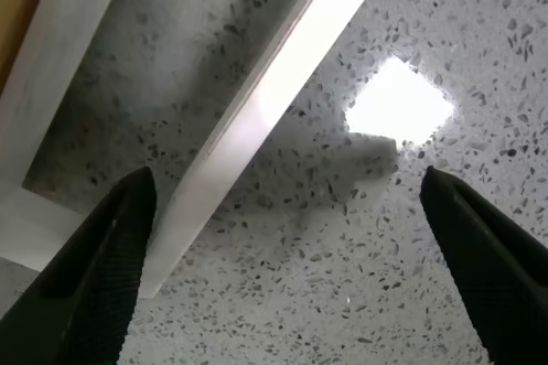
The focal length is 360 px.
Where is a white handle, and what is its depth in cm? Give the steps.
Position in the image: (245, 121)
Edges: (216, 125), (255, 152)
Apparent size = sqrt((255 - 216)^2 + (152 - 125)^2) = 47 px
True size ≈ 1.3 cm
Depth = focal length * true size / apparent size = 360 * 1.3 / 47 = 10.0 cm
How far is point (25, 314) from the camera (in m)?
0.069
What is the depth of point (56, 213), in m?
0.134
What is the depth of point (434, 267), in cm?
16.2
